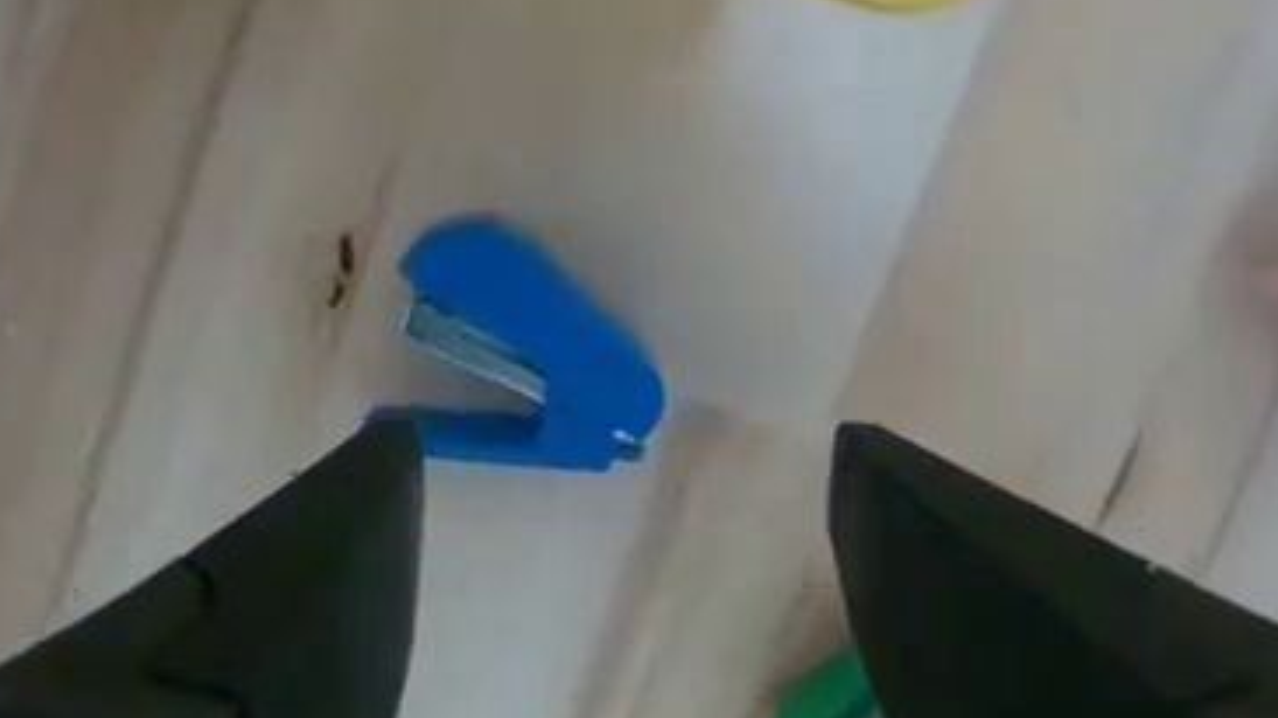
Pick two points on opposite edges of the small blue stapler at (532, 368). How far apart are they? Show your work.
True size ≈ 3.0 cm
Edge pixels: (532, 236), (532, 467)
Size in pixels = 467 - 236 = 231 px
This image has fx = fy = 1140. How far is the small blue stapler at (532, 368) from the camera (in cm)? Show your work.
Depth = focal length · true size / size in pixels = 1140 · 3.0 / 231 = 14.8 cm
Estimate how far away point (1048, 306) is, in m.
0.160
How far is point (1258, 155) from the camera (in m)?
0.158
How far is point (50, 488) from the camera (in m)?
0.162
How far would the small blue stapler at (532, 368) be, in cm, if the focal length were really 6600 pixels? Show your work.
Depth = focal length · true size / size in pixels = 6600 · 3.0 / 231 = 85.7 cm
